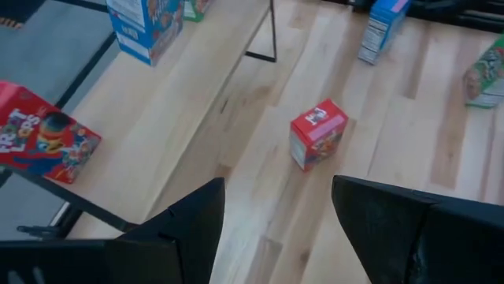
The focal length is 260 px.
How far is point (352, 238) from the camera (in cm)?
9.0
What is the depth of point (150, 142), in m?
0.345
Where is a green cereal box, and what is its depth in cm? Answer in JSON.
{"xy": [483, 76], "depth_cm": 43.4}
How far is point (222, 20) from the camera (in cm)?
42.5
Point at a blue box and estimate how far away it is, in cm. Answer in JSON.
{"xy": [387, 14], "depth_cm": 42.7}
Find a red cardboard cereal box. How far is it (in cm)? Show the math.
Location: (48, 144)
Edges: (15, 166), (53, 106)
Span in pixels = √((53 − 15)² + (166 − 106)²) = 71 px
Real span ≈ 7.2 cm
Distance = focal length × real span / span in pixels = 260 × 7.2 / 71 = 26.4 cm
